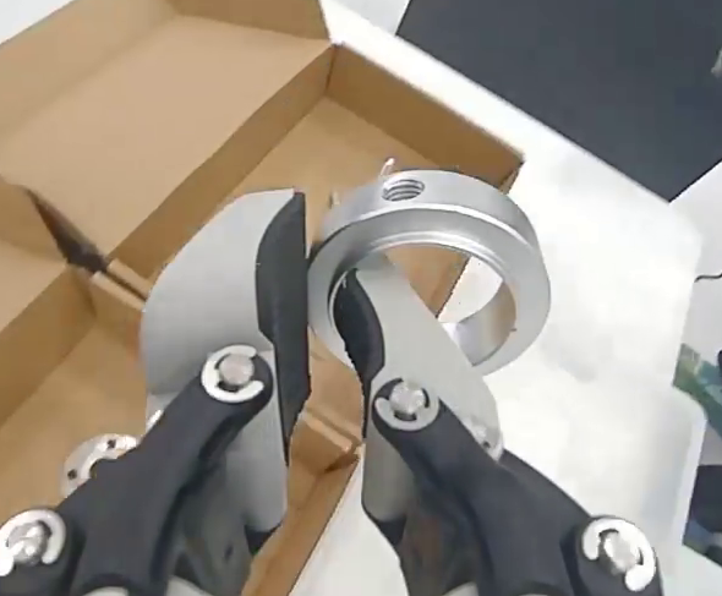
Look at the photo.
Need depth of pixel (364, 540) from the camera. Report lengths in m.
0.418 metres or so.

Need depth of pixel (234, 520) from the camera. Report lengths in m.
0.089 metres or so.

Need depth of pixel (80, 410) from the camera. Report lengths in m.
0.401 metres or so.

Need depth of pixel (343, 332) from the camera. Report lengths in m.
0.123 metres or so.

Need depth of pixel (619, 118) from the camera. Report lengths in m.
1.249 metres or so.

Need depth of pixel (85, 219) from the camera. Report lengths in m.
0.406 metres or so.

